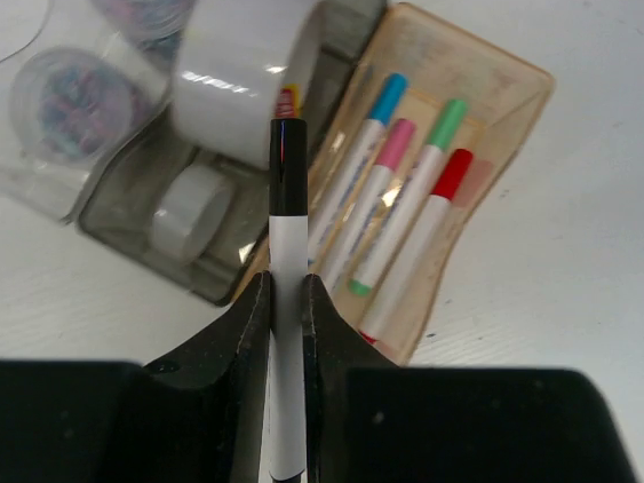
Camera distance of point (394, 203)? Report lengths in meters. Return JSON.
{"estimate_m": 0.261}
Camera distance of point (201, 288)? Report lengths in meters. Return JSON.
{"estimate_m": 0.198}
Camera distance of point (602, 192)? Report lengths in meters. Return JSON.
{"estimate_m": 0.261}
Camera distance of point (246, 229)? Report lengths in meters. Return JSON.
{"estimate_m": 0.263}
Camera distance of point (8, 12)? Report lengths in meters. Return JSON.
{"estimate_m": 0.268}
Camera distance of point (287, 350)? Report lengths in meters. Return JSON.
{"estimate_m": 0.140}
